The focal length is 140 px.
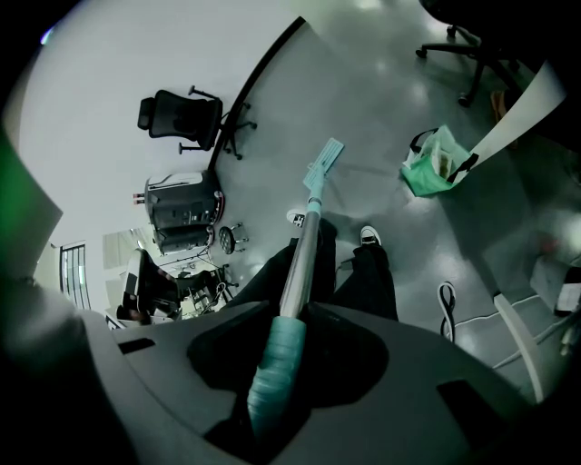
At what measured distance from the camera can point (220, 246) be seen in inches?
85.35

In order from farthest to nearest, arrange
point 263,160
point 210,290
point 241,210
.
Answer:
point 210,290 > point 241,210 > point 263,160

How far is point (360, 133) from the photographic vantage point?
591mm

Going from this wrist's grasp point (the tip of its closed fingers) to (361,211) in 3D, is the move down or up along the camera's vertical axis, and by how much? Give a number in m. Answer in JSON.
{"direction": "up", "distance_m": 0.171}

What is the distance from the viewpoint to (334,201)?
2.542 feet

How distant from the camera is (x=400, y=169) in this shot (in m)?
0.511

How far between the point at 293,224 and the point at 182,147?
127.2 centimetres

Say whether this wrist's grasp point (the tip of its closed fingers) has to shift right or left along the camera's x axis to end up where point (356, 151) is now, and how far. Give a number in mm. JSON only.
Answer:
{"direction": "right", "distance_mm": 363}

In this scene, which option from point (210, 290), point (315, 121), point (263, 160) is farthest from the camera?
point (210, 290)

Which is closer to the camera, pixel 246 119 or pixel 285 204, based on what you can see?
pixel 285 204

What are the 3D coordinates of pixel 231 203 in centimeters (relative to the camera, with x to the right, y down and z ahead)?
(-74.5, -37.2, 163.9)

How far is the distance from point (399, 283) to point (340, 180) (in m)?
0.660

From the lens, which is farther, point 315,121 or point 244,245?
point 244,245

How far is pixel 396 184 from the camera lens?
0.542m

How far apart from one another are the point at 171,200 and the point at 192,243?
108.5cm

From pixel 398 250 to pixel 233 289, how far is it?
237.9cm

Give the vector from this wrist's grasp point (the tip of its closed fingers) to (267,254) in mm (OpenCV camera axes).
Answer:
(-222, 162, 1223)

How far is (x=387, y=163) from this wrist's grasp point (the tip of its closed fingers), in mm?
764

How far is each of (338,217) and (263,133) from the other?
3.339 ft

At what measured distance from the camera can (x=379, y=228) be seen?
635 millimetres

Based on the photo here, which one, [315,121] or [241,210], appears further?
[241,210]

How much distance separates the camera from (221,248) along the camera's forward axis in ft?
7.079

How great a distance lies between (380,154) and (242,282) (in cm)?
208.3

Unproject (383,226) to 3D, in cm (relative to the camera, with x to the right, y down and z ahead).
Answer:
(47.5, -3.3, 61.8)

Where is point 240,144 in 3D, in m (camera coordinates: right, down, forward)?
(-0.572, -1.003, 1.343)

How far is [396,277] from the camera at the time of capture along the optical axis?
0.602m

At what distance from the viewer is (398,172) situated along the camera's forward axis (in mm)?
523
